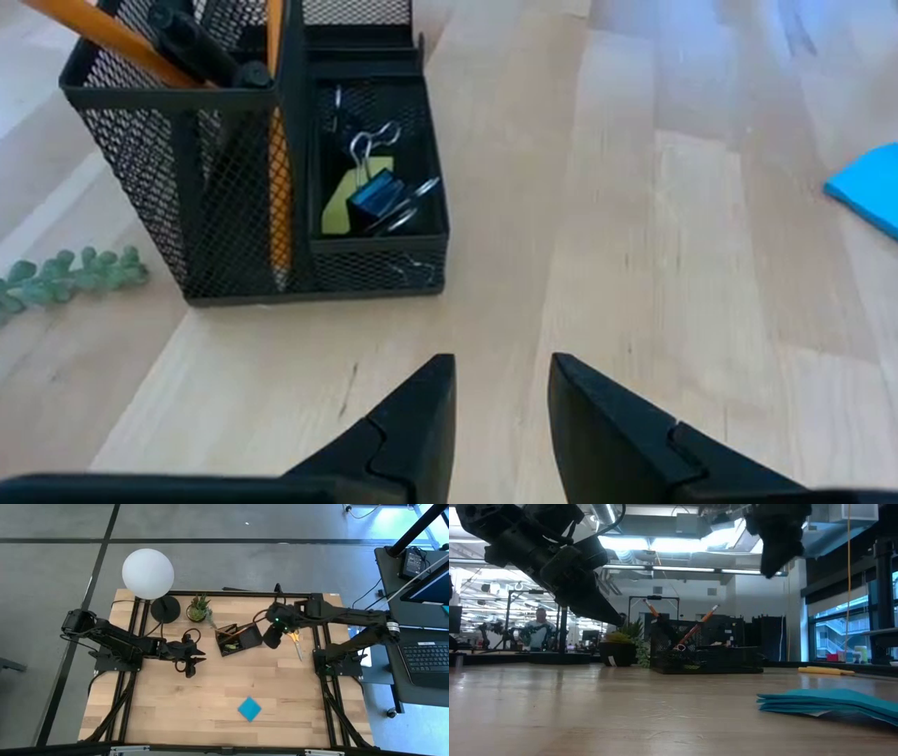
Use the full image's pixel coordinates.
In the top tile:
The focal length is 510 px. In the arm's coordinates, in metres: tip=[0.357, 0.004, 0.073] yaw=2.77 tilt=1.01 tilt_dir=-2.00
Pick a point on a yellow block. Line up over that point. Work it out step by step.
Yellow block: pixel (337, 202)
Where the gripper would land: (451, 492)
Gap right in the image ≈ -0.050 m
Gap up in the image ≈ 0.109 m
Image right, in the arm's axes = (cos(yaw), sin(yaw)) = (cos(2.77), sin(2.77)) = (-0.932, 0.363)
Image up, in the arm's axes = (-sin(yaw), cos(yaw)) = (-0.363, -0.932)
Move = gap right × image right + gap up × image up = -0.050 × (-0.932, 0.363) + 0.109 × (-0.363, -0.932) = (0.007, -0.120) m
Target = tip + move = (0.357, 0.004) + (0.007, -0.120) = (0.364, -0.116) m
Distance to move = √(0.007² + (-0.120)²) = 0.120 m
Lined up already (within 0.02 m)? 0.120 ≥ 0.02, so no
